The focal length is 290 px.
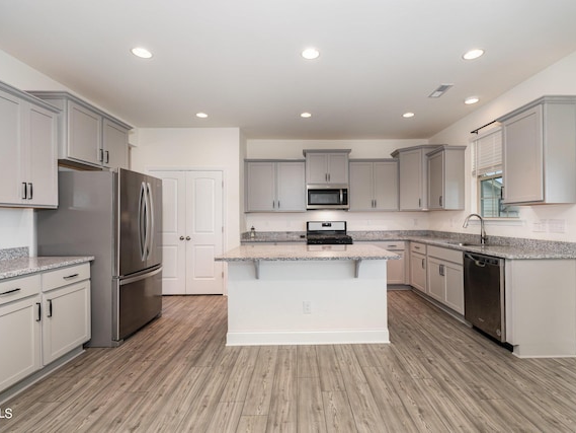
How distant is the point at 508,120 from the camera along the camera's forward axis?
2835mm

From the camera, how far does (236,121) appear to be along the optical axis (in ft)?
14.6

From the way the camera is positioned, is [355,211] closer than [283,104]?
No

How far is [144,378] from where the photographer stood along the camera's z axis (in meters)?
2.38

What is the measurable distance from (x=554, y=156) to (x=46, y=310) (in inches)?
178

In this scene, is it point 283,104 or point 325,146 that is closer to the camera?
point 283,104

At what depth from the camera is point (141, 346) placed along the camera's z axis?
298cm

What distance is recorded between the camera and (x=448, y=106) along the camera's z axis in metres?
3.81

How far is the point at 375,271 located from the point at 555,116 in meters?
2.14

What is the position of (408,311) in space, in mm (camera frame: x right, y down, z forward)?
(1627, 1276, 3769)

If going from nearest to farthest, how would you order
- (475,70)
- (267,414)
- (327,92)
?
(267,414), (475,70), (327,92)

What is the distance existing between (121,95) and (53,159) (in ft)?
3.97

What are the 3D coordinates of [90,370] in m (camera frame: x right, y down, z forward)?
(-1.67, 1.31, 2.54)

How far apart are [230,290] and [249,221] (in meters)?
2.60

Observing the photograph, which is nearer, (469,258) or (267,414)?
(267,414)

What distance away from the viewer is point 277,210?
5204 millimetres

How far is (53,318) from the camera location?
2478 mm

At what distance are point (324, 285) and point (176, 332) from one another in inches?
70.2

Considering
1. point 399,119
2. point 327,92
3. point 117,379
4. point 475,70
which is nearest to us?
point 117,379

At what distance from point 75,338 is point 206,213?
2.45m

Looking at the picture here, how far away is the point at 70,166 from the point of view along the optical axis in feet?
10.7

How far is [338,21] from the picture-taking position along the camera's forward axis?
216 cm

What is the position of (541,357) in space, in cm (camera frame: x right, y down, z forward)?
(228, 126, 246)
